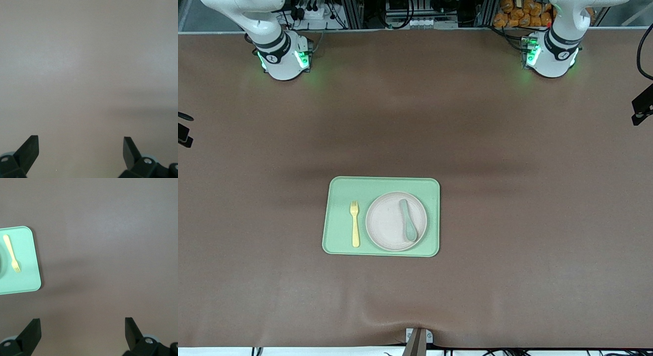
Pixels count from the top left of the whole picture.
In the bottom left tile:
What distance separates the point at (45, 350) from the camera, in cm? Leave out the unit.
66.4
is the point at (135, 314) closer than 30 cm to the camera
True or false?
false
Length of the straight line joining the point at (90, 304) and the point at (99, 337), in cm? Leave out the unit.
16.6
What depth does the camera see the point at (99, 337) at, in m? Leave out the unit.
0.646
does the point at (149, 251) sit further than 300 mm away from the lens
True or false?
true
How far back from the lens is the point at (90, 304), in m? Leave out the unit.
0.620
